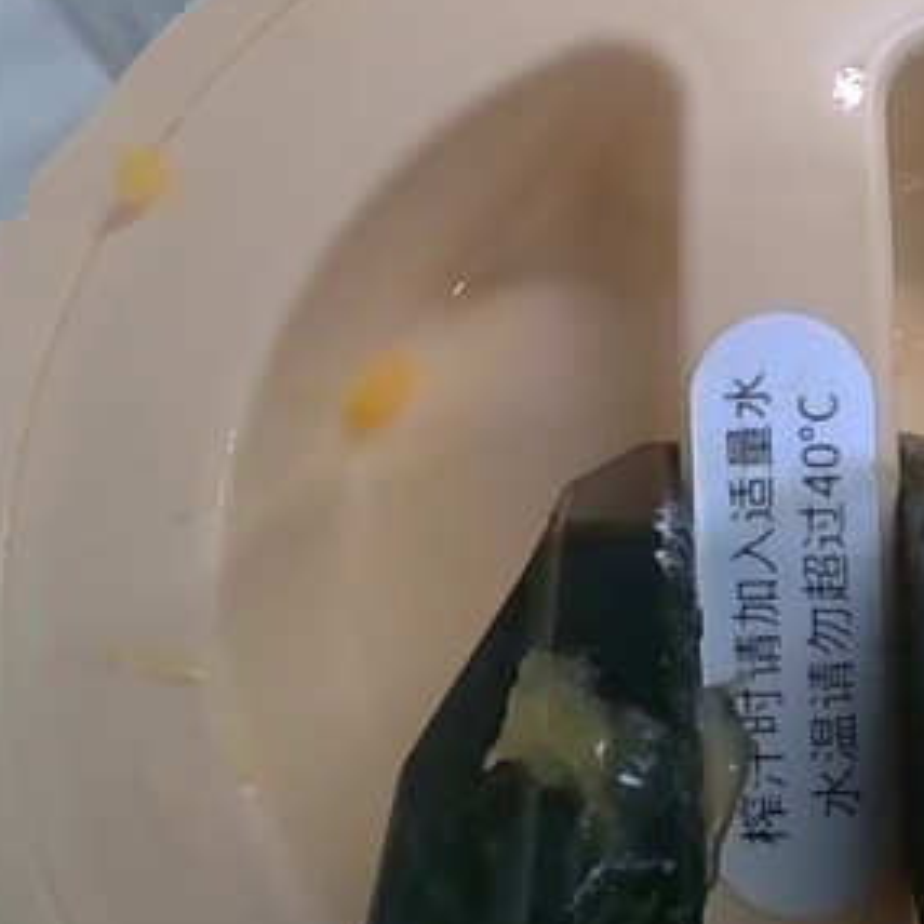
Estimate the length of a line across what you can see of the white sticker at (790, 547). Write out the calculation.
Actual size ≈ 4.1 cm
Edge pixels: (776, 315), (813, 913)
Size in pixels = √((813 - 776)² + (913 - 315)²) = 599 px
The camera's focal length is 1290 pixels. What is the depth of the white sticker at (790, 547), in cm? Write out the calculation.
Depth = focal length · actual size / size in pixels = 1290 · 4.1 / 599 = 8.8 cm
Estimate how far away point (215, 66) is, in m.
0.109
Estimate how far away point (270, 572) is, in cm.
10.3
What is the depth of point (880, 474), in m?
0.089
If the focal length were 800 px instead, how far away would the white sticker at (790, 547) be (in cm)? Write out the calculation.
Depth = focal length · actual size / size in pixels = 800 · 4.1 / 599 = 5.5 cm
